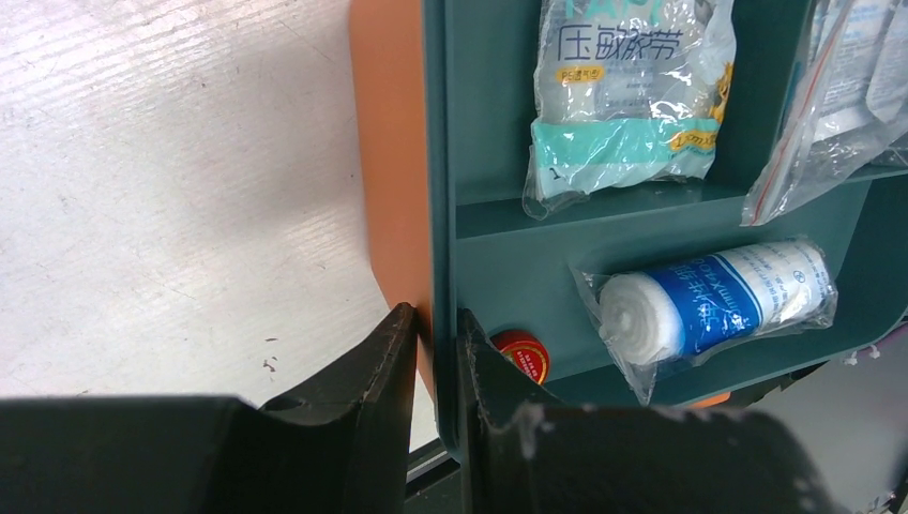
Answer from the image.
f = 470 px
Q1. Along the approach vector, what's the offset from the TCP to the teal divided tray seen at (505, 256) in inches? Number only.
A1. 1.1

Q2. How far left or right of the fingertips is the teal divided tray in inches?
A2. right by 1.0

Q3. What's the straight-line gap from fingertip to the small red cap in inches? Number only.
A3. 1.4

